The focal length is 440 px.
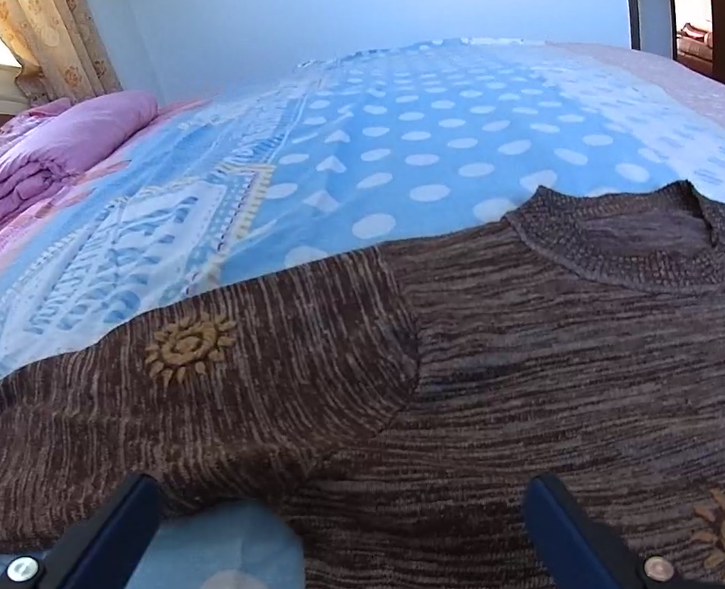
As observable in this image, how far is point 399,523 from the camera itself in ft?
0.412

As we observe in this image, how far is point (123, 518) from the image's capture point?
0.251 ft

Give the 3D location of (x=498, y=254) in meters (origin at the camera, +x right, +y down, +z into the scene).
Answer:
(0.076, -0.024, 0.236)

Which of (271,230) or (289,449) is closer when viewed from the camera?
(289,449)

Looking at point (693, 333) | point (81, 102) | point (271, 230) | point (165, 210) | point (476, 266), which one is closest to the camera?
point (693, 333)

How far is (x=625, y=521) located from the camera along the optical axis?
11.0 cm

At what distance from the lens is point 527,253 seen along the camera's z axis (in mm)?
230

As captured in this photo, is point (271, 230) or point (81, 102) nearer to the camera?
point (271, 230)

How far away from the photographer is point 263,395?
0.188m

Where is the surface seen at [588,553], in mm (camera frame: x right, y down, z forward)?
(46, 49, 66)

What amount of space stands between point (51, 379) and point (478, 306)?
0.854 feet

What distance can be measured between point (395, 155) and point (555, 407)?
0.312 metres

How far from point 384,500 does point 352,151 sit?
36.6 centimetres

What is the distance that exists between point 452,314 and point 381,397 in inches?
2.18

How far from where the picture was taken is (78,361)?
0.763 feet

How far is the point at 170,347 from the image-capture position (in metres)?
0.224

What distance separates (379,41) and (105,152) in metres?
1.486

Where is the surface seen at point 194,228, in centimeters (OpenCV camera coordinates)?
(-14.2, -5.9, 35.0)

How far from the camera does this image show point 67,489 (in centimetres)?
15.5

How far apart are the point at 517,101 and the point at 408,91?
17.8cm

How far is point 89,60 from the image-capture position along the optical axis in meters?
1.247

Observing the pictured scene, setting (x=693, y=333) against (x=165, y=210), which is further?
(x=165, y=210)

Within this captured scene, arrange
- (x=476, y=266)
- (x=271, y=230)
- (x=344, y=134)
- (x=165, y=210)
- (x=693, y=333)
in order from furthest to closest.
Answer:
(x=344, y=134) → (x=165, y=210) → (x=271, y=230) → (x=476, y=266) → (x=693, y=333)
